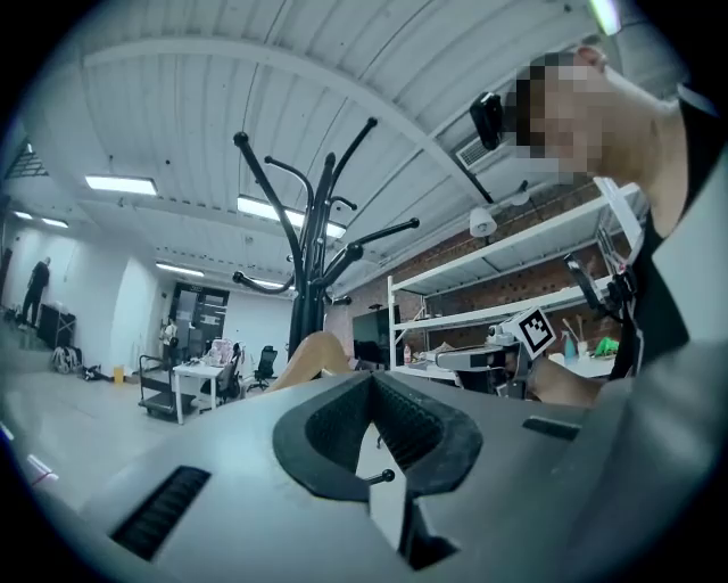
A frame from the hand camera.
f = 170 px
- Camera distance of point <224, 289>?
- I'd estimate 429 centimetres.
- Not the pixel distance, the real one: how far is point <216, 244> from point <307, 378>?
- That's roughly 383 centimetres.
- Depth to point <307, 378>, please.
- Somewhere near 18 centimetres.
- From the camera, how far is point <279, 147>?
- It's roughly 122 centimetres from the lens.
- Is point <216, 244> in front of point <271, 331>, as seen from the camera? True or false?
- true
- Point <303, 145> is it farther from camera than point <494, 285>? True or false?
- false
